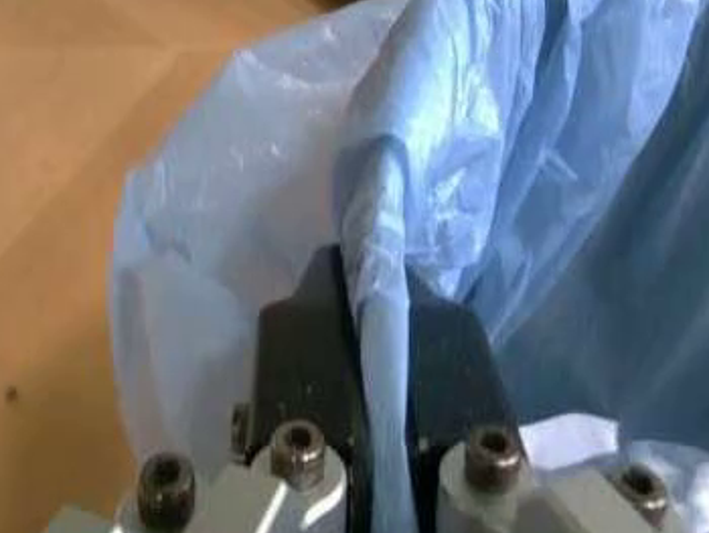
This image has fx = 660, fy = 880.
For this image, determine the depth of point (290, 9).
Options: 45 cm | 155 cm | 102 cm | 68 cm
68 cm
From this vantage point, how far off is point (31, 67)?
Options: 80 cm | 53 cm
53 cm
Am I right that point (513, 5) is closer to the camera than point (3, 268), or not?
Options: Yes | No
Yes
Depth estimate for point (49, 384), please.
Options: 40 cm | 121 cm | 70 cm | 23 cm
40 cm
